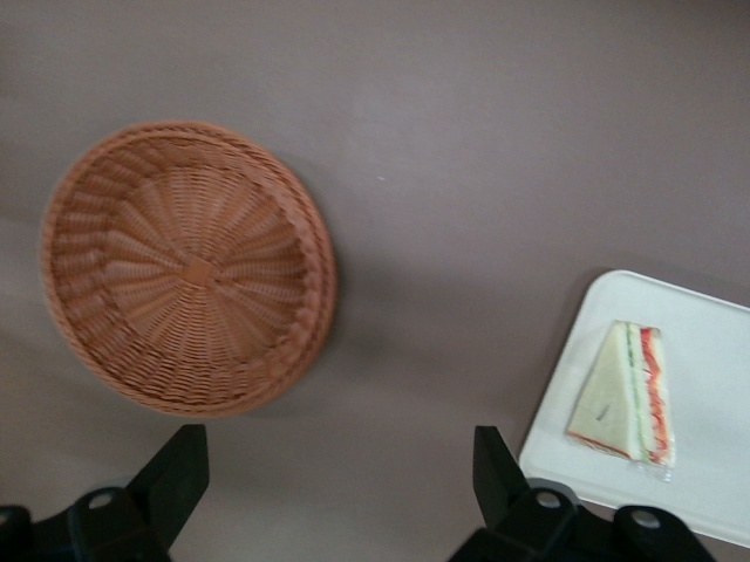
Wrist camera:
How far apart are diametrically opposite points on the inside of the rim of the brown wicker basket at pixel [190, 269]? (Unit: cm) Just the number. 27.5
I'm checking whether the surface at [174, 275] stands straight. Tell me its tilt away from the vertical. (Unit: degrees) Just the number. 89
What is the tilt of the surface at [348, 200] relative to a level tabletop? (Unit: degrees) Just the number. 0
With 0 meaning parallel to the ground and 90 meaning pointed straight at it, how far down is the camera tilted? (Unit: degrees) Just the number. 79
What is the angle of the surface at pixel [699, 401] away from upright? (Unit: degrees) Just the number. 89
